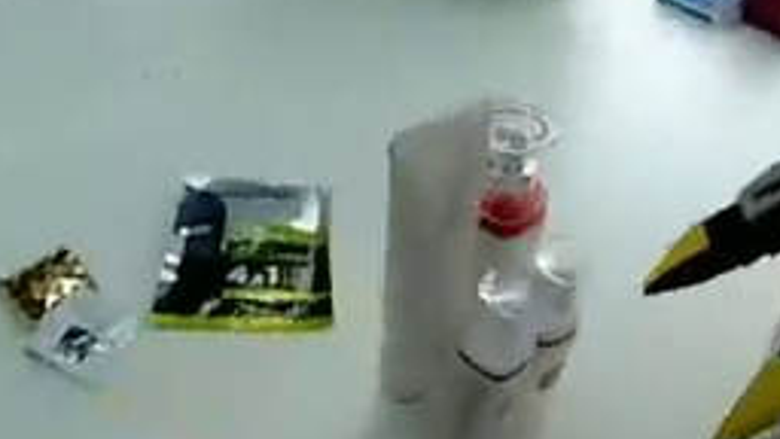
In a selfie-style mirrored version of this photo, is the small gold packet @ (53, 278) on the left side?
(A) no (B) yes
A
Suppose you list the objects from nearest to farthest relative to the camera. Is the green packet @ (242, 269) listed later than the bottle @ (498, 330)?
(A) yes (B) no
A
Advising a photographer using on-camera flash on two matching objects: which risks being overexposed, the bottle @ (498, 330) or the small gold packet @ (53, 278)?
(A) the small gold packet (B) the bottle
B
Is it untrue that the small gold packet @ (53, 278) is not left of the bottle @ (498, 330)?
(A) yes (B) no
A
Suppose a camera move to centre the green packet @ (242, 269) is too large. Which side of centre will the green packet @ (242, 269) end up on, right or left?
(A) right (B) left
A
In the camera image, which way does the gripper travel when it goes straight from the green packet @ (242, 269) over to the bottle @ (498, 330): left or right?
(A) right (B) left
A
